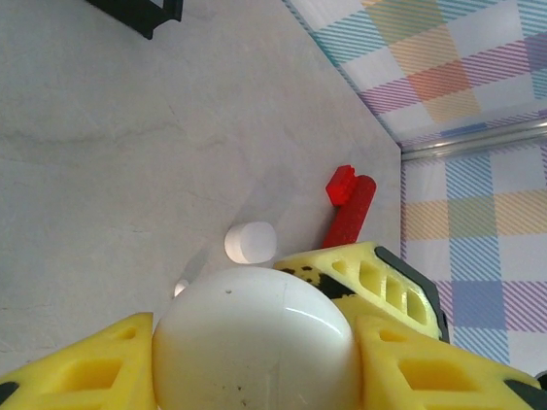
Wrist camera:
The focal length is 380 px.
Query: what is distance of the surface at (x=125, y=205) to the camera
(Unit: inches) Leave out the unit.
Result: 11.5
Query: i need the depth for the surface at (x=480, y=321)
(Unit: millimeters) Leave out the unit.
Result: 733
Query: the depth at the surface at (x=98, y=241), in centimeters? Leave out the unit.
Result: 27.0
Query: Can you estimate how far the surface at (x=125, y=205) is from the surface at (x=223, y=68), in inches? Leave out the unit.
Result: 7.7
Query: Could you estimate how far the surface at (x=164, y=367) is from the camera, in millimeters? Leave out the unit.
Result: 78
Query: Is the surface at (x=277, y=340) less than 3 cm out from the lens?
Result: no
